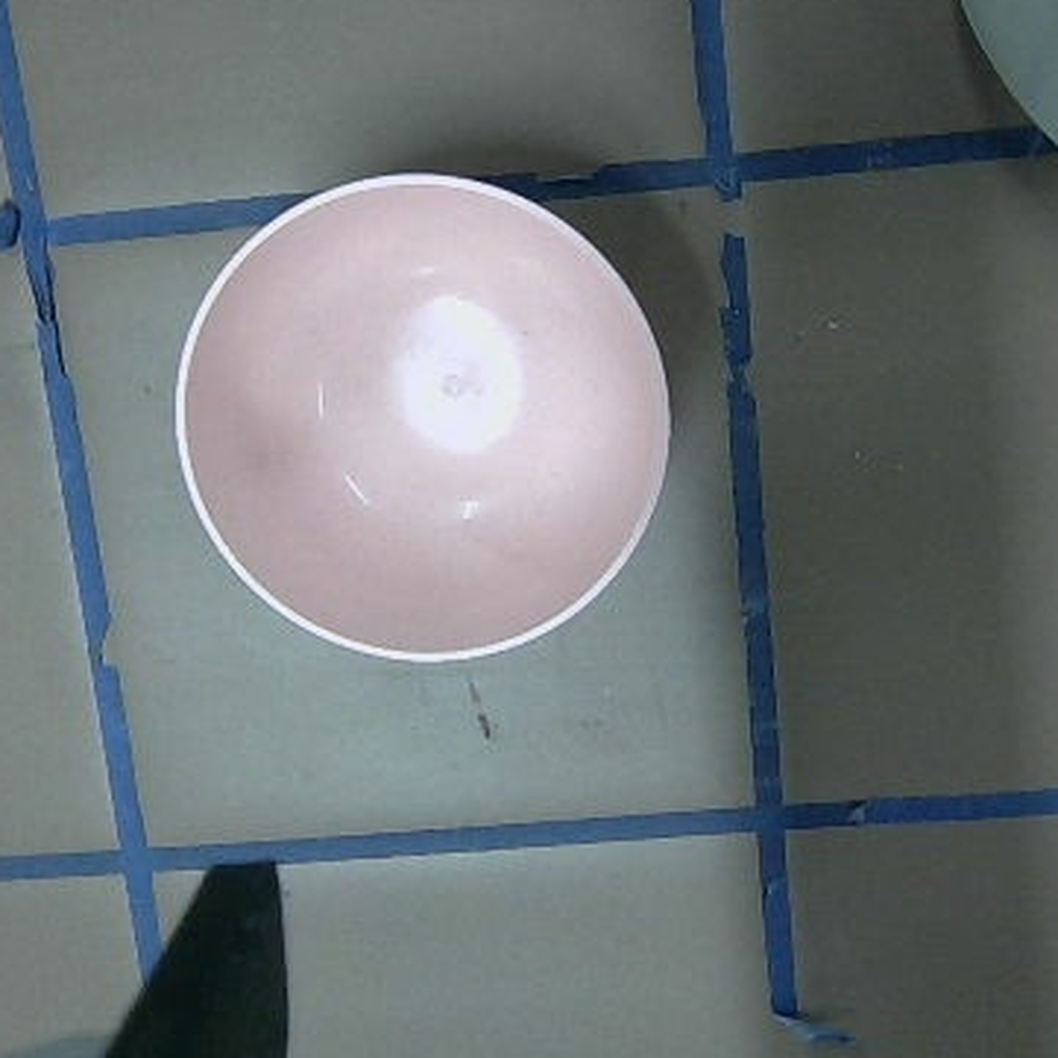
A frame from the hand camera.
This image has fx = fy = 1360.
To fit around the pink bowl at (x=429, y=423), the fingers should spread 0.15 m.
